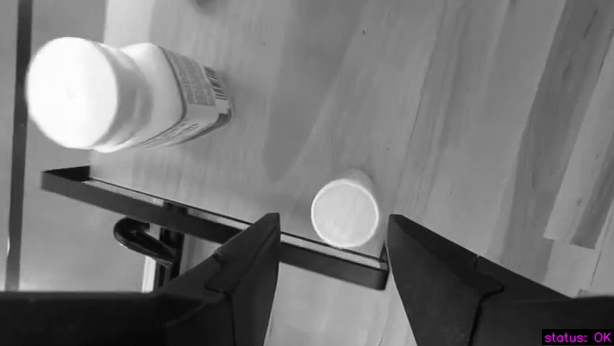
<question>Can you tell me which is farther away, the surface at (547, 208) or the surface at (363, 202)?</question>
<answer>the surface at (547, 208)</answer>
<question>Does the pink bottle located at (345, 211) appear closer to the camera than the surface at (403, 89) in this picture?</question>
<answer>yes</answer>
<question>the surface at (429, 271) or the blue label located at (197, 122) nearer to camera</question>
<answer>the surface at (429, 271)</answer>
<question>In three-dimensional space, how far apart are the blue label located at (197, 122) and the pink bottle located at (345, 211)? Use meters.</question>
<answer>0.080 metres</answer>
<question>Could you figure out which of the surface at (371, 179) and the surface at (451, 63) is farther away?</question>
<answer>the surface at (451, 63)</answer>
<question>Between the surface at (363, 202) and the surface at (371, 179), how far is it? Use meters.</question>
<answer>0.044 metres</answer>
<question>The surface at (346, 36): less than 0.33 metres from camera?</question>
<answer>yes</answer>
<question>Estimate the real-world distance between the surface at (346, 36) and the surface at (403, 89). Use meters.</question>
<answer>0.041 metres</answer>
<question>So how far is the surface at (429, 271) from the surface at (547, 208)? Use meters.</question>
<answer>0.295 metres</answer>
